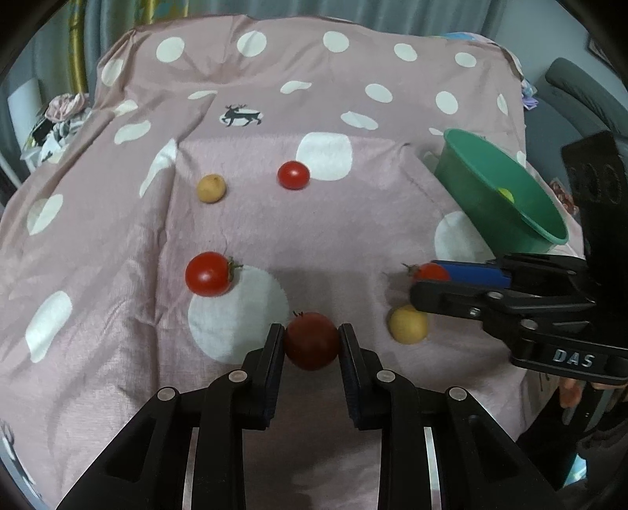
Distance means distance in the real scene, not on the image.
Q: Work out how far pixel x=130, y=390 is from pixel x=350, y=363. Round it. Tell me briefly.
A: Estimated: 11 centimetres.
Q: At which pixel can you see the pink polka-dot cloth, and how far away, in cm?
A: x=353, y=235, 20 centimetres
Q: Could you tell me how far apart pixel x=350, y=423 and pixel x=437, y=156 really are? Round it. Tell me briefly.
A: About 39 centimetres.
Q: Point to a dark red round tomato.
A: x=311, y=340
